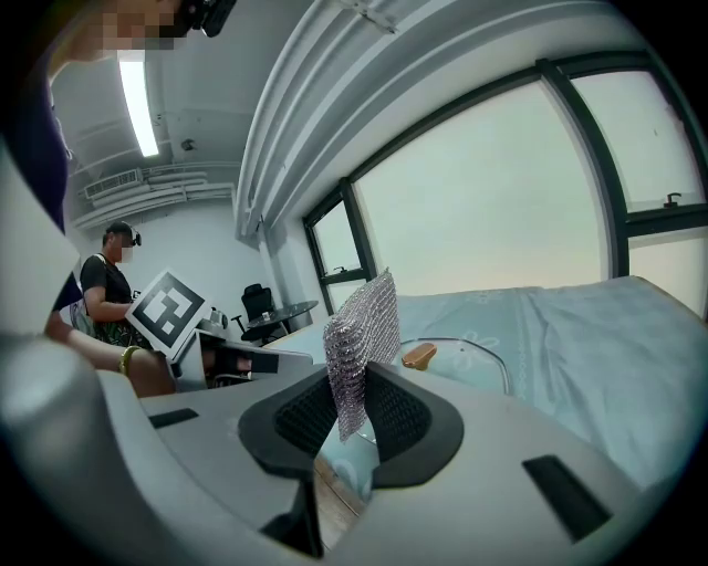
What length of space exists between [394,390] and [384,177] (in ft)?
4.644

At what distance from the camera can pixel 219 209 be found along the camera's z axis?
7.104 feet

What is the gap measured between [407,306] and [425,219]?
0.658m

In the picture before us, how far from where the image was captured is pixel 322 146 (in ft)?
3.632

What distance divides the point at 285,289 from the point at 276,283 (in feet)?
0.593

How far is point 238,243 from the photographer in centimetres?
238.8

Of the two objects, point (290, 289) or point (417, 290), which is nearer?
point (417, 290)

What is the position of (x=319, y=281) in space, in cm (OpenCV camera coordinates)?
(-47.2, -0.8, 220.1)

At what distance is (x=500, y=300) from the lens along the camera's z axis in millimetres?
483

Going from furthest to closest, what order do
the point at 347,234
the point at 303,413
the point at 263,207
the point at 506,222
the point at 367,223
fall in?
the point at 263,207 → the point at 347,234 → the point at 367,223 → the point at 506,222 → the point at 303,413

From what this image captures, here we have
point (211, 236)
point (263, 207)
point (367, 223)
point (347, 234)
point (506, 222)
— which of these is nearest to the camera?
point (506, 222)

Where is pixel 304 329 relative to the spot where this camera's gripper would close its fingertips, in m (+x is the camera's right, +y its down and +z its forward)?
(-0.240, 0.186, 0.690)

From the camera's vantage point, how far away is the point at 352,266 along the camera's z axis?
5.738ft

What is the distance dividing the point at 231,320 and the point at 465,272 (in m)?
2.863

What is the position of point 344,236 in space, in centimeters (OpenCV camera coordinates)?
(-10.3, -47.7, 169.7)

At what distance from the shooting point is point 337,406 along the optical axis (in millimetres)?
90

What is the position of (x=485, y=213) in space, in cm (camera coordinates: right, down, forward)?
(72.6, -38.0, 75.6)

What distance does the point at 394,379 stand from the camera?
0.246 feet

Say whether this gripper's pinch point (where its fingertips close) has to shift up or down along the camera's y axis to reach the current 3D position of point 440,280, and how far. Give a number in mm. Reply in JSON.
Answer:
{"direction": "up", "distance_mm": 65}

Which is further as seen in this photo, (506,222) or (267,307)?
(267,307)

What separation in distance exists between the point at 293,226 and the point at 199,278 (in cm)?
167.5

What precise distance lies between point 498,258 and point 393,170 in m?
0.927

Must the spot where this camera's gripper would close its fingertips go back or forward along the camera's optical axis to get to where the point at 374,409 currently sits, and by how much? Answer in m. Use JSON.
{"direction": "back", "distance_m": 0.020}

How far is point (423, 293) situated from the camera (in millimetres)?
1215

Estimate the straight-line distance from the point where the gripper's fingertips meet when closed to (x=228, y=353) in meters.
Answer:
0.130

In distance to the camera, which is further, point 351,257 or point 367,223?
point 351,257

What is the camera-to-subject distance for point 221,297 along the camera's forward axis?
217.9 centimetres
